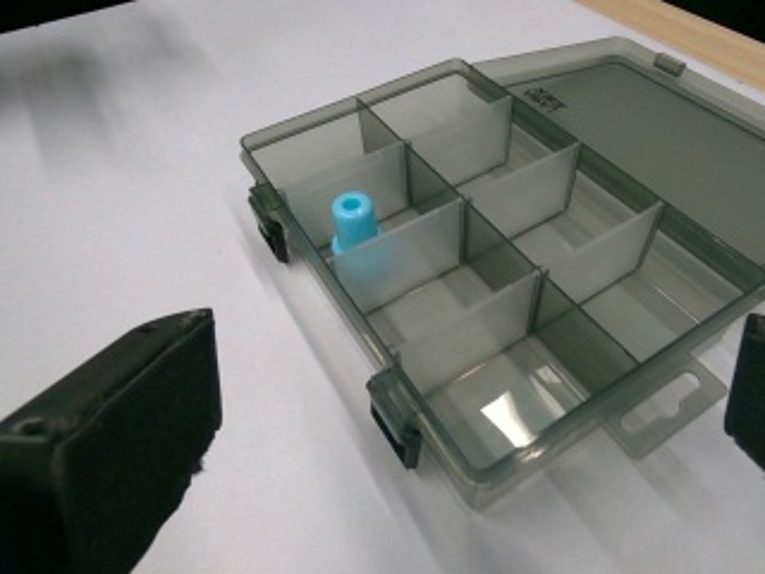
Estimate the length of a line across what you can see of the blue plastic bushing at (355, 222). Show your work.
Physical span ≈ 1.7 cm
Endpoints: (335, 222), (376, 222)
Apparent span = 376 - 335 = 41 px
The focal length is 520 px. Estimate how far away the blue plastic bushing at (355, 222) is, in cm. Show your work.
Depth = focal length × physical span / apparent span = 520 × 1.7 / 41 = 21.6 cm
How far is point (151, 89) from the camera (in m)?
0.36
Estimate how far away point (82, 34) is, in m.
0.43
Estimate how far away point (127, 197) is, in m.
0.29
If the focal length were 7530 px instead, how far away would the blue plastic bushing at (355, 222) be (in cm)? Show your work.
Depth = focal length × physical span / apparent span = 7530 × 1.7 / 41 = 312.2 cm
